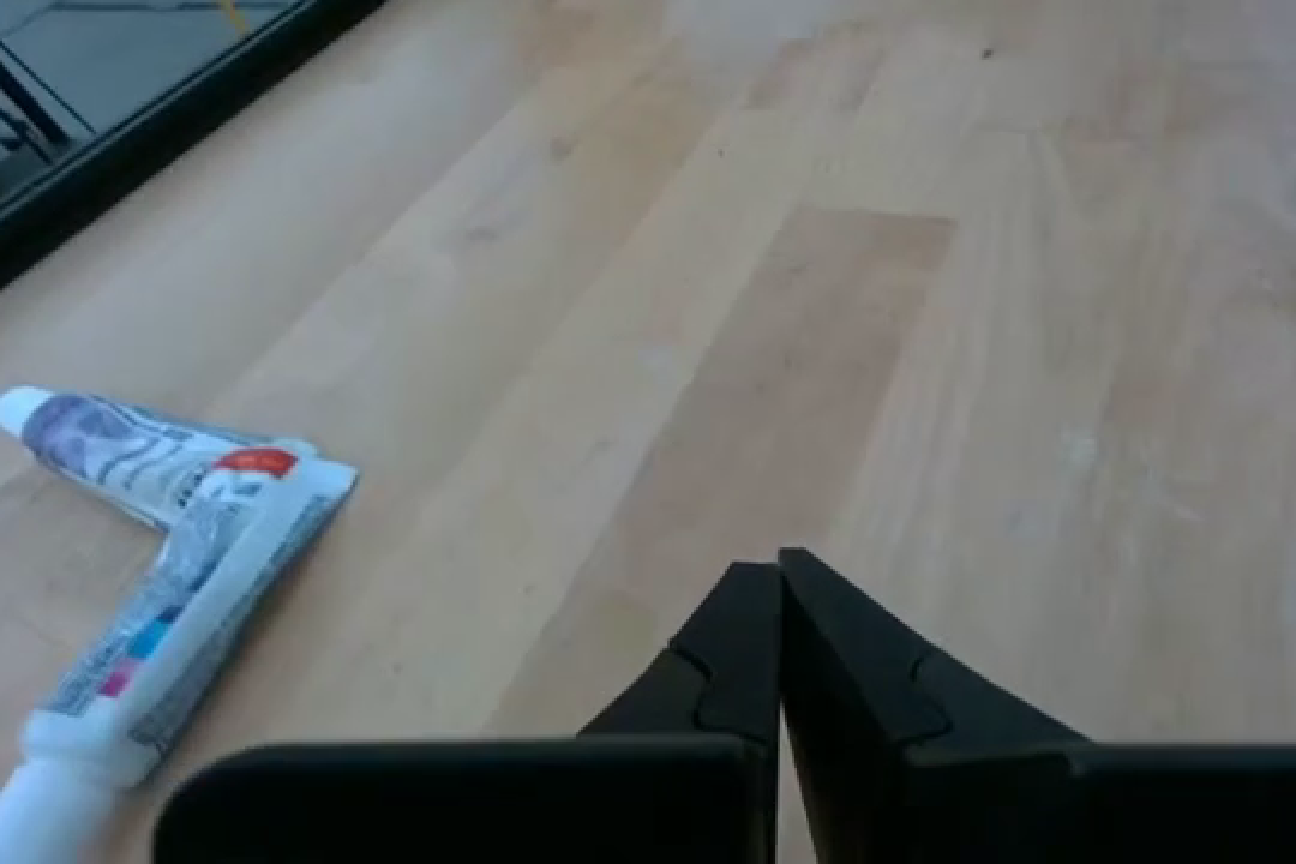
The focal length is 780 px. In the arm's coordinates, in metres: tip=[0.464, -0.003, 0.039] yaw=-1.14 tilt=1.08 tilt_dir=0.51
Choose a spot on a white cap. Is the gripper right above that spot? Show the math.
White cap: pixel (54, 805)
Where the gripper would land: (792, 709)
Error right in the picture ≈ -0.139 m
Error up in the picture ≈ -0.013 m
Picture right, in the arm's axes = (cos(yaw), sin(yaw)) = (cos(-1.14), sin(-1.14)) = (0.418, -0.909)
Picture up, in the arm's axes = (-sin(yaw), cos(yaw)) = (0.909, 0.418)
Move = error right * picture right + error up * picture up = -0.139 * (0.418, -0.909) + (-0.013) * (0.909, 0.418) = (-0.070, 0.121) m
New position = tip + move = (0.464, -0.003) + (-0.070, 0.121) = (0.394, 0.118) m
Length of the move = sqrt((-0.070)^2 + 0.121^2) = 0.140 m
Lined up (within 0.02 m)? 0.140 >= 0.02, so no
